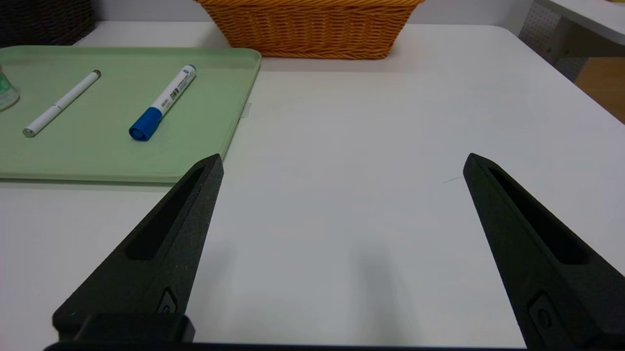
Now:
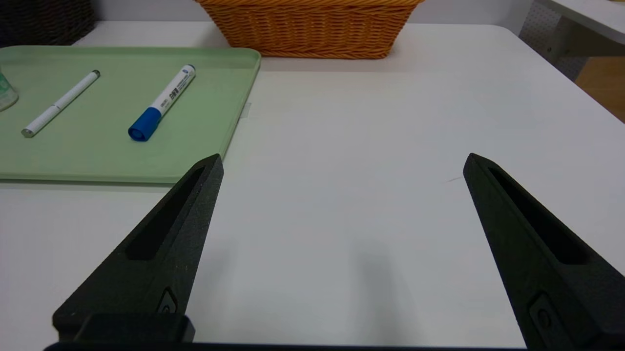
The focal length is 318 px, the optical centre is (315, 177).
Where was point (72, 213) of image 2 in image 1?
[73, 212]
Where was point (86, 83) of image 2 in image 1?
[87, 83]
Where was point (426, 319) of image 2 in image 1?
[426, 318]
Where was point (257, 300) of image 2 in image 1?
[257, 299]
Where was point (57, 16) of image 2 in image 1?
[58, 16]
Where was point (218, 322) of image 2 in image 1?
[219, 321]
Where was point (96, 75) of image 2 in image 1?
[97, 75]
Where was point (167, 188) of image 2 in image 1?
[167, 188]
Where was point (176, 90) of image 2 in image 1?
[176, 90]
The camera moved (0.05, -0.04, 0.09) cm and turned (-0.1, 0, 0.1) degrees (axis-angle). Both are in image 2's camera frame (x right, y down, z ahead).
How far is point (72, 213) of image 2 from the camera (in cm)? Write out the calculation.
In image 1: (73, 212)
Lens distortion: small
Corrected for the turn = (73, 212) rotated by (0.1, 0, -0.1) degrees = (73, 212)
Parallax in x = 73 - 72 = 1 px, too small to triangulate
Estimated depth ≈ 24.0 cm
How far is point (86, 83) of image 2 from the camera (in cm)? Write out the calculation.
In image 1: (87, 83)
Lens distortion: small
Corrected for the turn = (87, 83) rotated by (0.1, 0, -0.1) degrees = (87, 83)
Parallax in x = 87 - 86 = 1 px, too small to triangulate
Estimated depth ≈ 37.9 cm
